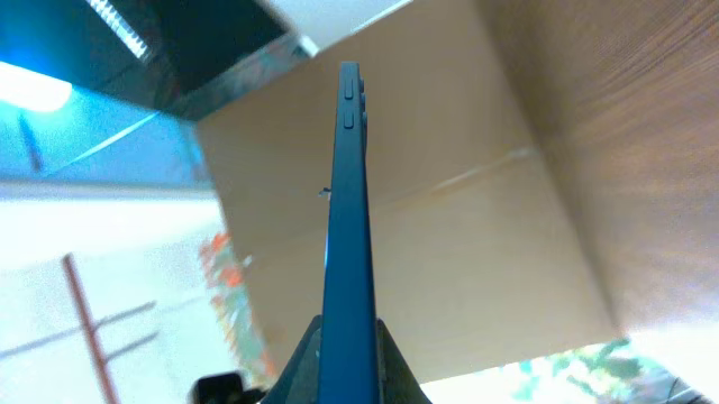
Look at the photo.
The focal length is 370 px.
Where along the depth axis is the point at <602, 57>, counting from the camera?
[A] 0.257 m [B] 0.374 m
[B] 0.374 m
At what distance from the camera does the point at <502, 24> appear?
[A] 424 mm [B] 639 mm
[B] 639 mm
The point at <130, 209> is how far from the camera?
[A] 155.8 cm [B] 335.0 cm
[A] 155.8 cm
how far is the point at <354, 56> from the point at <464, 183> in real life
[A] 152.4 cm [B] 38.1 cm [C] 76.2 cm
[B] 38.1 cm
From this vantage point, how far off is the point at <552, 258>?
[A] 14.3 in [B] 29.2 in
[B] 29.2 in
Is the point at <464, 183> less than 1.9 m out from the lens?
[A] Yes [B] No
[A] Yes
